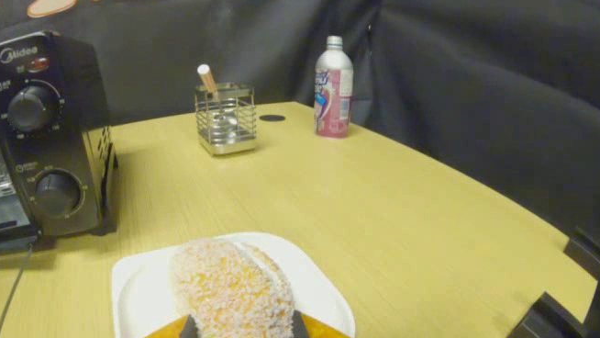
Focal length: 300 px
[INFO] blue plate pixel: blue plate not visible
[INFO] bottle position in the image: x=332, y=89
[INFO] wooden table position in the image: x=434, y=229
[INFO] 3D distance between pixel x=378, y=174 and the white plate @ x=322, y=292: 24.4 cm
